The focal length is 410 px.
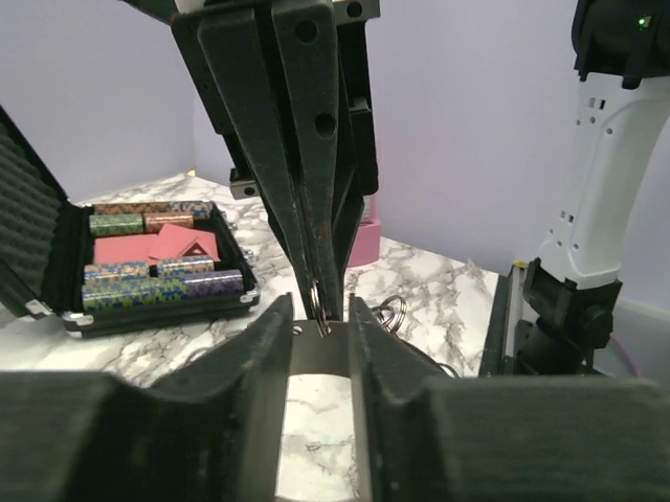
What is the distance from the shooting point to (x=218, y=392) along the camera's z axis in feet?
0.216

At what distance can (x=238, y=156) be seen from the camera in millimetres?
202

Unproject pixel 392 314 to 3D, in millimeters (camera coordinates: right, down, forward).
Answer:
(73, 79, 557)

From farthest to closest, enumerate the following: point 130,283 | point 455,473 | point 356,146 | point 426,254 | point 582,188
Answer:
1. point 426,254
2. point 130,283
3. point 582,188
4. point 356,146
5. point 455,473

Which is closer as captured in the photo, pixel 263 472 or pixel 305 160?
pixel 263 472

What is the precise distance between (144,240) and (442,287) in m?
0.452

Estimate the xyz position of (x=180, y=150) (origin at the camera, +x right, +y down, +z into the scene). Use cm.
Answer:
(-35.4, -23.8, 91.7)

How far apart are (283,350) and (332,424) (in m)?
0.291

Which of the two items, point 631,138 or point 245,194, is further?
point 631,138

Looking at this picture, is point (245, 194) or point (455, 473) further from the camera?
point (245, 194)

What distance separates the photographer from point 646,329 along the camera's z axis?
62.5 cm

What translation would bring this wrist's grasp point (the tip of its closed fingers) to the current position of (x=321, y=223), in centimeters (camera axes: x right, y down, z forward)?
(0.0, -3.2, 1.3)

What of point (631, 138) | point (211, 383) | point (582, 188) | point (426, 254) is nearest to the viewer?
point (211, 383)

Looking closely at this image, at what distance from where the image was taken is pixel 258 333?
106mm

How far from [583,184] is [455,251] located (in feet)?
1.443

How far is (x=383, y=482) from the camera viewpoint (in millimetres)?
66

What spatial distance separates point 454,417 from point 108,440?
3.2cm

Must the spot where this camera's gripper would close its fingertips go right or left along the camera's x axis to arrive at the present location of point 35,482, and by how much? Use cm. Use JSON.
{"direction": "left", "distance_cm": 1.6}

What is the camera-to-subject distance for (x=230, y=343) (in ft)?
0.323

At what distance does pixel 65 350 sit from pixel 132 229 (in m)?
0.225

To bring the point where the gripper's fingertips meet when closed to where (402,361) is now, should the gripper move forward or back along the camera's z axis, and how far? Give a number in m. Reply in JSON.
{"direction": "back", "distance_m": 0.061}

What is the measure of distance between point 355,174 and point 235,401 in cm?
14.6

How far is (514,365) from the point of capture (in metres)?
0.504

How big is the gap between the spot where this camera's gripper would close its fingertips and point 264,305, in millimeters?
399

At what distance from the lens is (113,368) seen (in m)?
0.402

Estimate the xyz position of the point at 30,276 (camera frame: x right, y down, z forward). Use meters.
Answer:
(-0.320, 0.022, 0.422)

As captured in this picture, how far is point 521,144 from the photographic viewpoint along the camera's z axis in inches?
26.82
